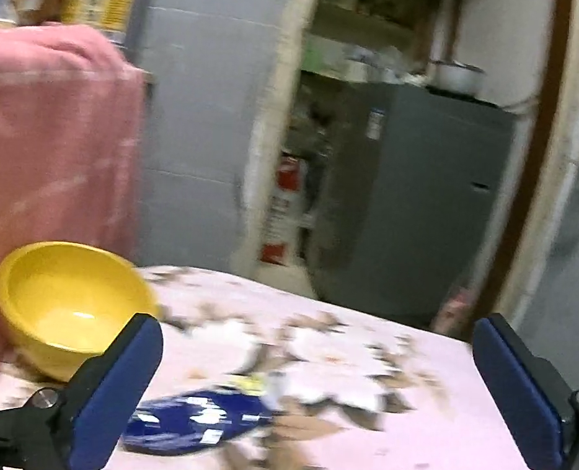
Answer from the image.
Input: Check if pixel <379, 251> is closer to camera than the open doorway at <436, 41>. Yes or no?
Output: yes
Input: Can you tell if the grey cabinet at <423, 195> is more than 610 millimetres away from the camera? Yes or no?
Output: yes
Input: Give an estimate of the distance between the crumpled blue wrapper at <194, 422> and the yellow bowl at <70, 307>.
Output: 165 millimetres
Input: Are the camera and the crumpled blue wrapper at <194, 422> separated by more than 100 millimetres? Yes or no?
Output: yes
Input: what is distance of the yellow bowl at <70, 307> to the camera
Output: 309 millimetres
